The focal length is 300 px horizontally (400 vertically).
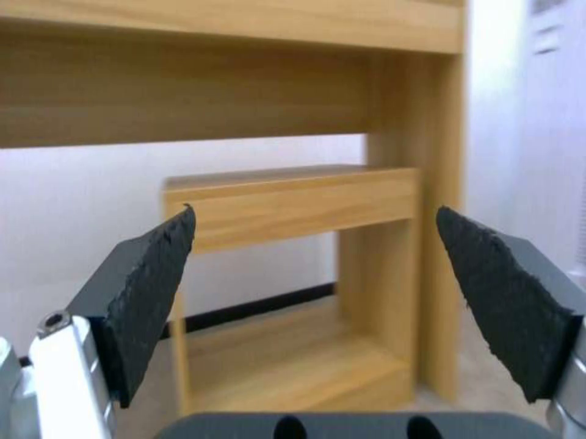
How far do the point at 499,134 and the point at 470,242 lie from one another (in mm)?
1840

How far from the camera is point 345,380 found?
2.406 ft

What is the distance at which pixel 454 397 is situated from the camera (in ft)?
2.510

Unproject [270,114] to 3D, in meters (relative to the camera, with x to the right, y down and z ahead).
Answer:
(-0.071, -0.216, 0.819)

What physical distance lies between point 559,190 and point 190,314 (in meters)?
1.487

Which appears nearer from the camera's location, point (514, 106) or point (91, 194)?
point (91, 194)

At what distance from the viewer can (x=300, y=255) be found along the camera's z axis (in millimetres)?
1263

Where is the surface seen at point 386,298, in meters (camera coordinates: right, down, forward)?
(0.260, 0.174, 0.843)

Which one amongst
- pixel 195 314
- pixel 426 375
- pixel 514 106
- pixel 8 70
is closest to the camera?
pixel 8 70

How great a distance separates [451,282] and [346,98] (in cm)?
48.7

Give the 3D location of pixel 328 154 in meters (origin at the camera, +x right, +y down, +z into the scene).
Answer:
(0.137, -0.201, 1.239)

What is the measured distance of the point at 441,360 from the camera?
0.754 metres

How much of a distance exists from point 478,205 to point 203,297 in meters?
1.463

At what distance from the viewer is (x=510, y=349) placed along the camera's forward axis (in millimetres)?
87

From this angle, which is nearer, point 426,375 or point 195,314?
point 426,375

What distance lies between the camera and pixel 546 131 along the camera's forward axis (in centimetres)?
116.8

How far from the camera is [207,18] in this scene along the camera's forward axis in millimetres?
458

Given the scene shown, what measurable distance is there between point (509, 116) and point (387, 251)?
1282mm

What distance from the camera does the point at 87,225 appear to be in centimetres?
96.7

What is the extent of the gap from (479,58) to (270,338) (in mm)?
1475

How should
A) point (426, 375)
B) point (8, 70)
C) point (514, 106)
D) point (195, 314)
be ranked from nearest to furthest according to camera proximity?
point (8, 70), point (426, 375), point (195, 314), point (514, 106)

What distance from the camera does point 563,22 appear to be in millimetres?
1097
